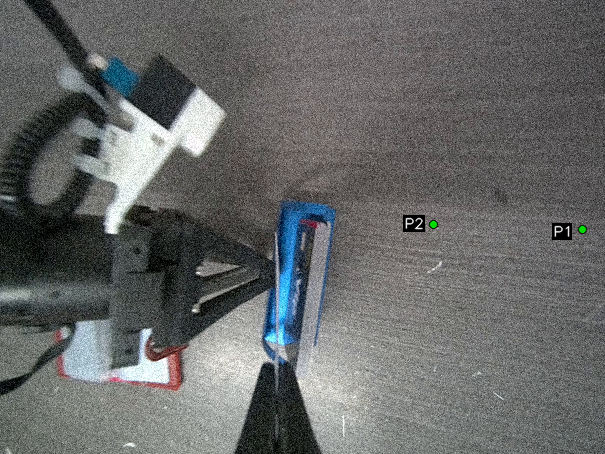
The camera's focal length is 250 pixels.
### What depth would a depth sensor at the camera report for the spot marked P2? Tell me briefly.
Roughly 0.189 m from the viewpoint.

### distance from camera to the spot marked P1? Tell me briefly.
Roughly 0.170 m.

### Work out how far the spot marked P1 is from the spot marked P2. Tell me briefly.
Close to 0.083 m.

